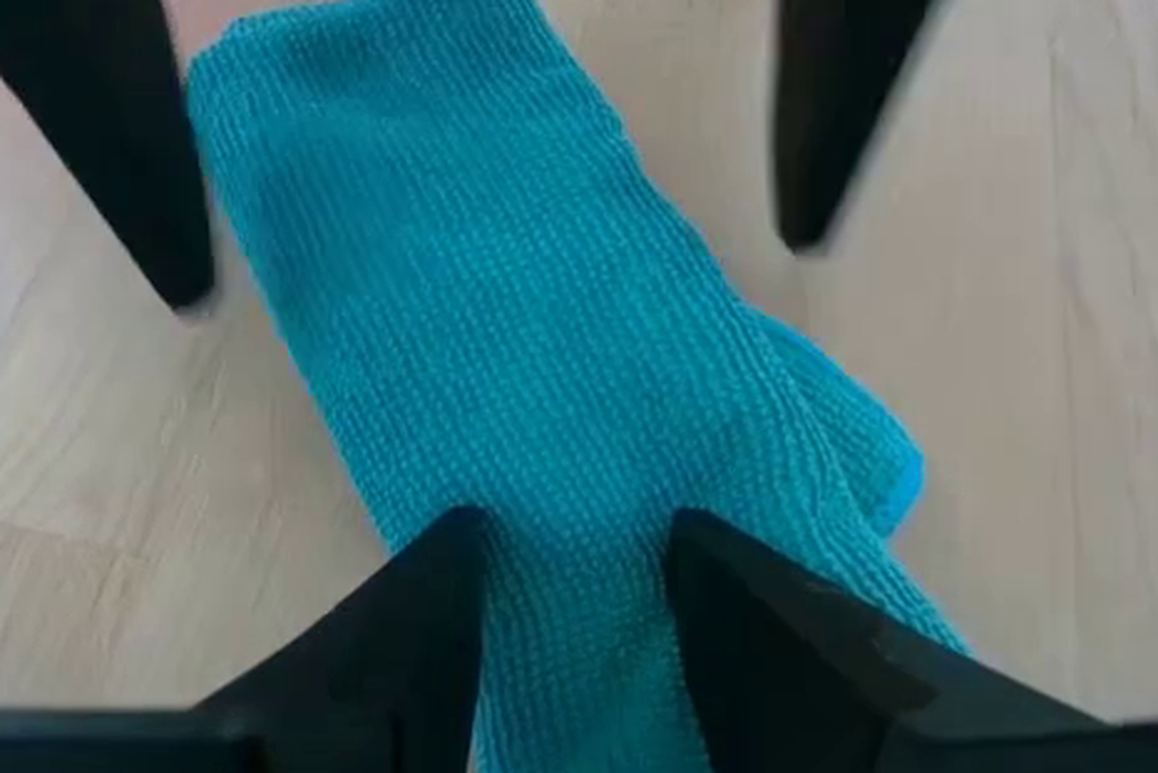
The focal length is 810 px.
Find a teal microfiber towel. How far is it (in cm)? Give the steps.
Pixel: (555, 384)
Edge pixels: (363, 498), (768, 318)
Apparent size = √((768 − 363)² + (498 − 318)²) = 443 px
Physical size ≈ 6.7 cm
Distance from the camera = focal length × physical size ÷ apparent size = 810 × 6.7 ÷ 443 = 12.3 cm
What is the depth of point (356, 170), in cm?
13.6
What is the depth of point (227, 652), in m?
0.125
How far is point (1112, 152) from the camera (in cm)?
15.7
